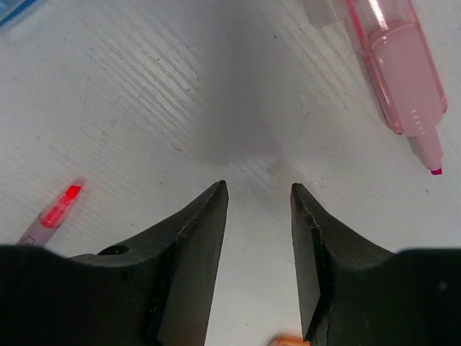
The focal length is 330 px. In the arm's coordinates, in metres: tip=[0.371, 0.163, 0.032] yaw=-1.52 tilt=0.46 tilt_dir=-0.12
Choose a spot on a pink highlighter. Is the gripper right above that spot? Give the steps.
Pink highlighter: pixel (391, 53)
Where the gripper would land: (256, 170)
Offset right in the picture ≈ 0.054 m
Offset up in the picture ≈ 0.058 m
Picture right, in the arm's axes = (cos(yaw), sin(yaw)) = (cos(-1.52), sin(-1.52)) = (0.051, -0.999)
Picture up, in the arm's axes = (-sin(yaw), cos(yaw)) = (0.999, 0.051)
Move = offset right × picture right + offset up × picture up = 0.054 × (0.051, -0.999) + 0.058 × (0.999, 0.051) = (0.061, -0.051) m
Target = tip + move = (0.371, 0.163) + (0.061, -0.051) = (0.432, 0.112) m
Distance to move = √(0.061² + (-0.051)²) = 0.080 m
Lined up (within 0.02 m)? 0.080 ≥ 0.02, so no
